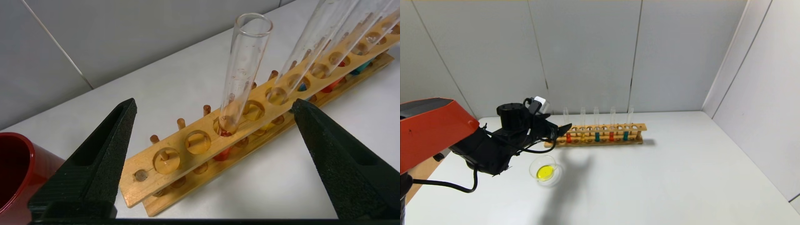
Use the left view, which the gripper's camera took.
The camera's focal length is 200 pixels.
So which is further, the red tube at (x=240, y=72) or the spot at pixel (x=79, y=13)? the spot at pixel (x=79, y=13)
Given the spot at pixel (x=236, y=76) and the spot at pixel (x=166, y=88), return the one farther from the camera. the spot at pixel (x=166, y=88)
Q: distance between the spot at pixel (x=79, y=13) and the red tube at (x=240, y=72)? 232 millimetres
How far away from the viewer does the spot at pixel (x=200, y=170) sit? 236 millimetres
Which is nearer in depth, the spot at pixel (x=183, y=52) or the spot at pixel (x=196, y=151)? the spot at pixel (x=196, y=151)
